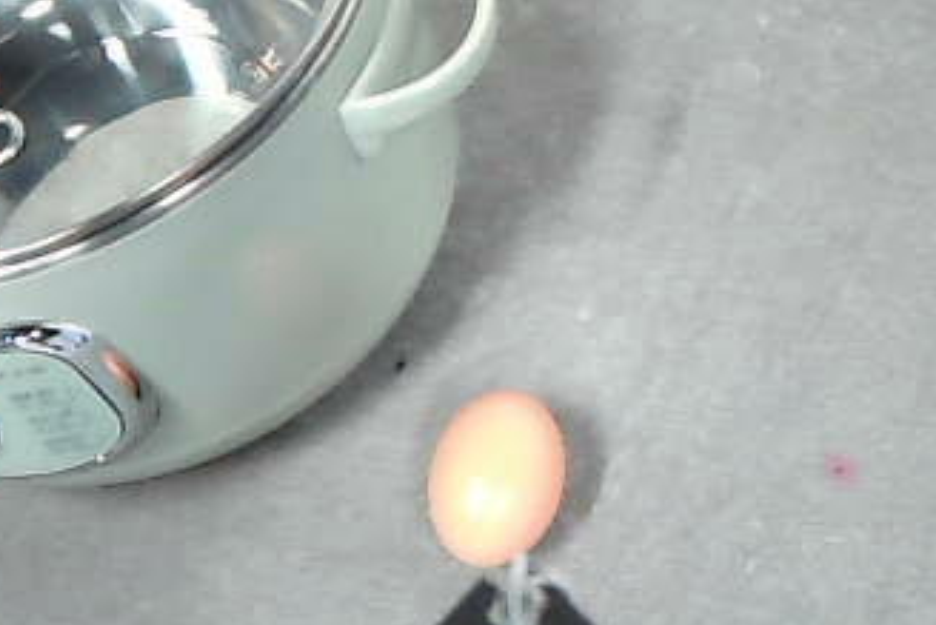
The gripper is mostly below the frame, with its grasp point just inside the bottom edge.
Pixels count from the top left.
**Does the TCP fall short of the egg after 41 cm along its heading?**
No.

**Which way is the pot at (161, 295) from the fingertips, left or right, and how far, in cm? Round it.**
Left by 10 cm.

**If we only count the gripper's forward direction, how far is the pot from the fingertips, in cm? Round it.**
23 cm.

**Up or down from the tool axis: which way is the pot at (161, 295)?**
Down.

